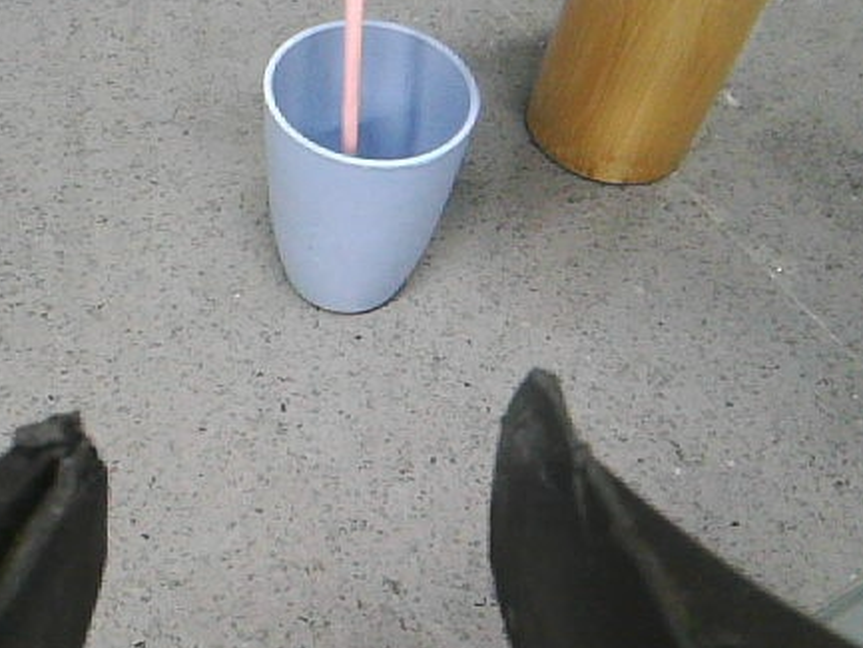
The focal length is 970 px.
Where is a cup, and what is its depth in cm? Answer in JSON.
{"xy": [351, 218], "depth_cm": 35.5}
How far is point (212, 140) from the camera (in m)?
0.48
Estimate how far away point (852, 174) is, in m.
0.50
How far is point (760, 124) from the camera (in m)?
0.52
